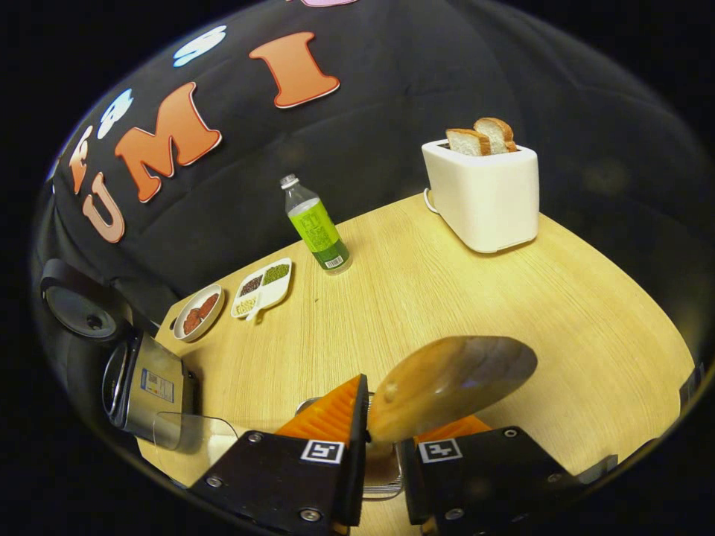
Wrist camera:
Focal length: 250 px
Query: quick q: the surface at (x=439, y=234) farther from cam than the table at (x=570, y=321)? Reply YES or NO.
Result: YES.
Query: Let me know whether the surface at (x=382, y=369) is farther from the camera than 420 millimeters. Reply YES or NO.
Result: NO.
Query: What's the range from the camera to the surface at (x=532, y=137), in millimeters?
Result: 415 millimeters.
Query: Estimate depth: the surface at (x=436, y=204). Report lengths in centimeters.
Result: 40.7 centimeters.
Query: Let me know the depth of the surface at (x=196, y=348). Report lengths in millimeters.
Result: 425 millimeters.
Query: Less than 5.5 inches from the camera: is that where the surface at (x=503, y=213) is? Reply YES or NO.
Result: NO.
